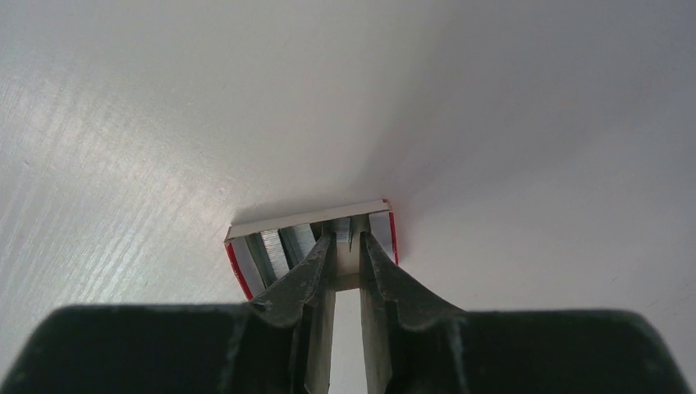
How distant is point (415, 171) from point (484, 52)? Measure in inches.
1.9
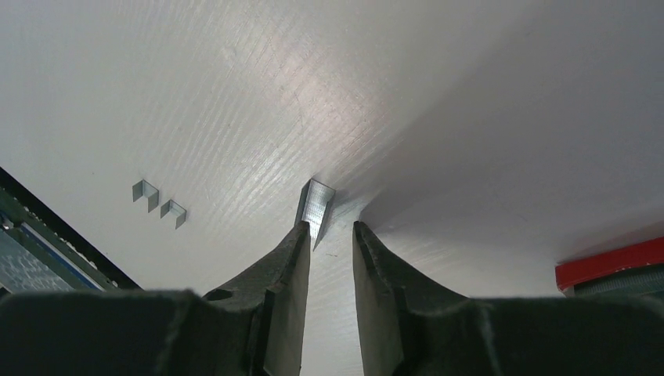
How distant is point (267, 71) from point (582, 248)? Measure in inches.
4.9
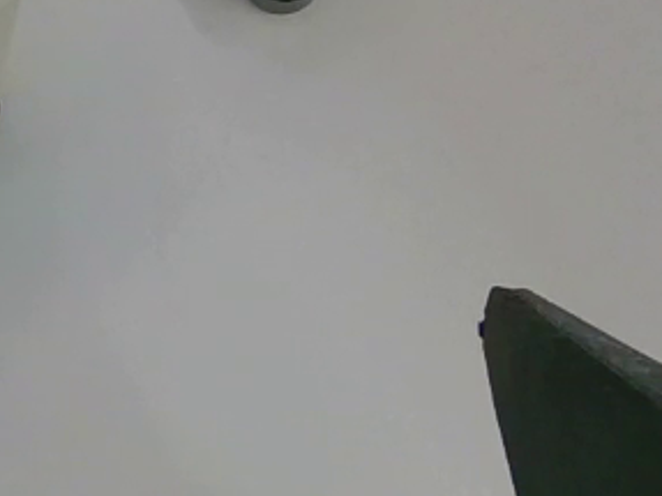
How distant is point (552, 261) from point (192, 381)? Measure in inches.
5.1
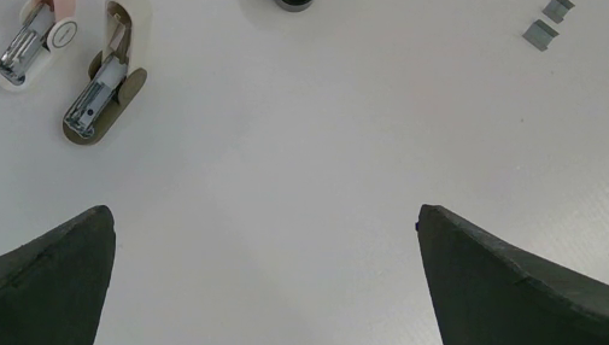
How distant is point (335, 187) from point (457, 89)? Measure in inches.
4.0
